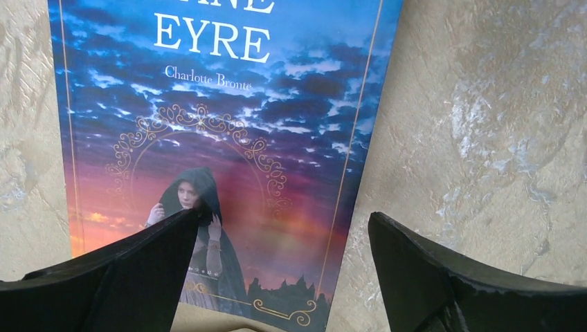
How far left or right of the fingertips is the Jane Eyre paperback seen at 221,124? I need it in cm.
Something like 2.7 centimetres left.
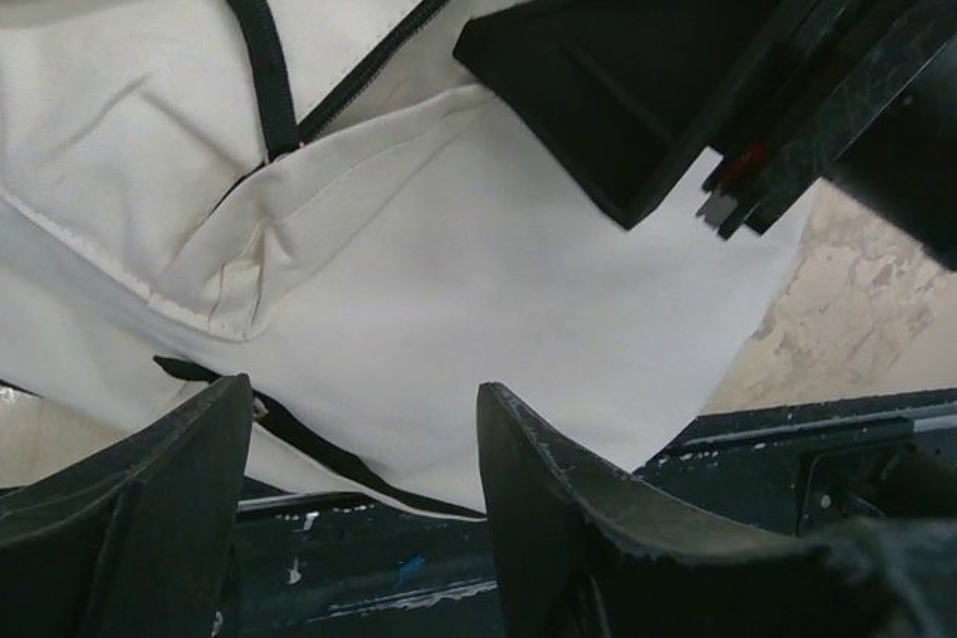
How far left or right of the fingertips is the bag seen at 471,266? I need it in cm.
Something like 3.5 centimetres right.
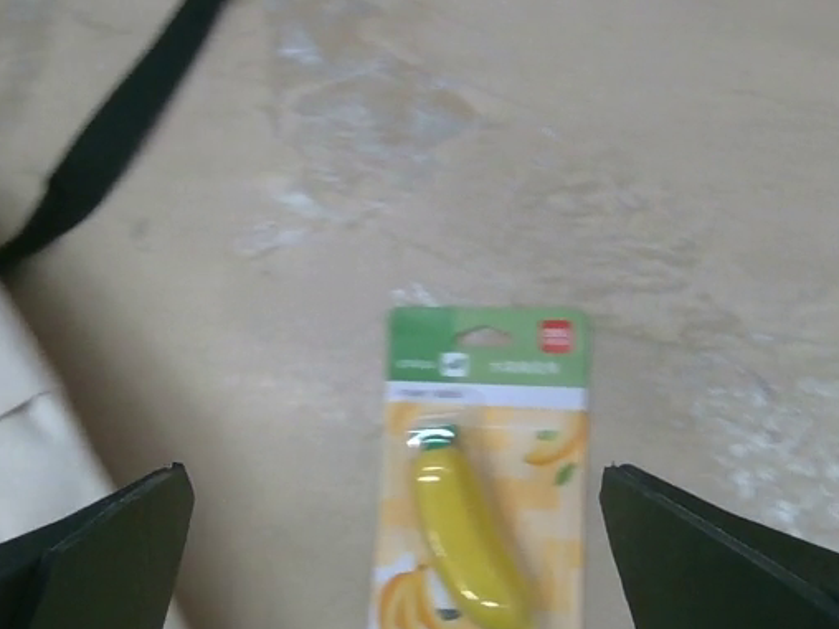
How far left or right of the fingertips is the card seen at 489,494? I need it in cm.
Something like 3.4 centimetres right.
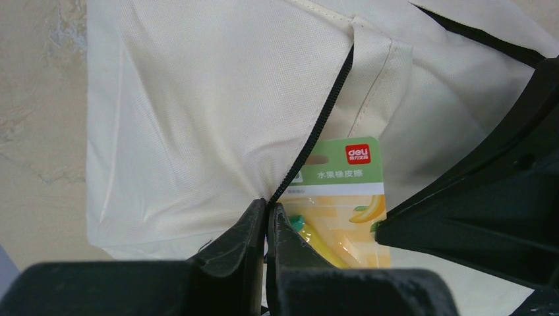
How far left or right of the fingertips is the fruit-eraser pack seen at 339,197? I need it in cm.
Something like 4.1 centimetres right.
